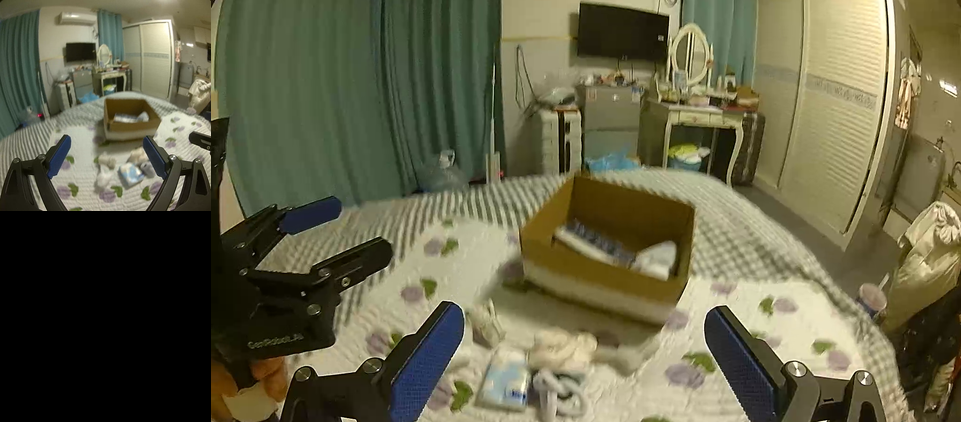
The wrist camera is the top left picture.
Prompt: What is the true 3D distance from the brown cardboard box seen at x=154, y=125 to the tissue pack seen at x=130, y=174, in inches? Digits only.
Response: 8.0

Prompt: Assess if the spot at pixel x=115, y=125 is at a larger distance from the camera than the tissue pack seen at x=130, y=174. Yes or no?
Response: Yes.

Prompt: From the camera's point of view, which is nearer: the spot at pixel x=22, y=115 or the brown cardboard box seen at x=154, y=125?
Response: brown cardboard box seen at x=154, y=125

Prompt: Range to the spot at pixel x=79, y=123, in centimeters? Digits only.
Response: 45.9

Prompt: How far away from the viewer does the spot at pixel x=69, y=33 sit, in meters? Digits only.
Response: 1.617

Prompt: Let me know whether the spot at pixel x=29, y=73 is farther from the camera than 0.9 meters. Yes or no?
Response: Yes.

